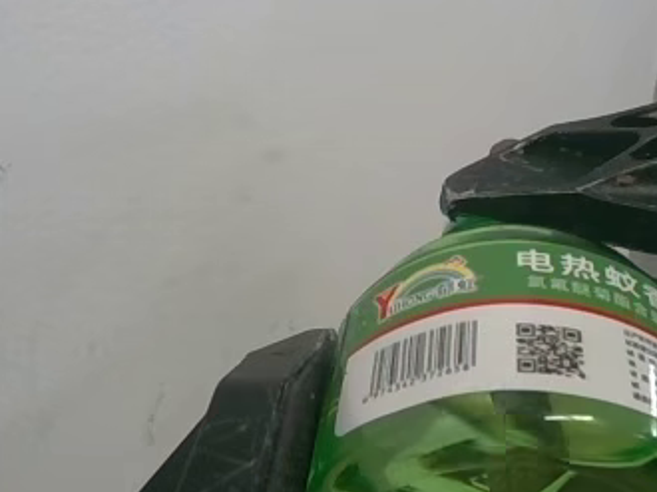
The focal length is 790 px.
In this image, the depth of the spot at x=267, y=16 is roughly 10.2 inches.
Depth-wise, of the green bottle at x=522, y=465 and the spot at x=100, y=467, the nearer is the green bottle at x=522, y=465.
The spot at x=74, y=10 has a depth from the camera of 8.3 inches.
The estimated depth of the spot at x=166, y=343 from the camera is 9.8 inches.
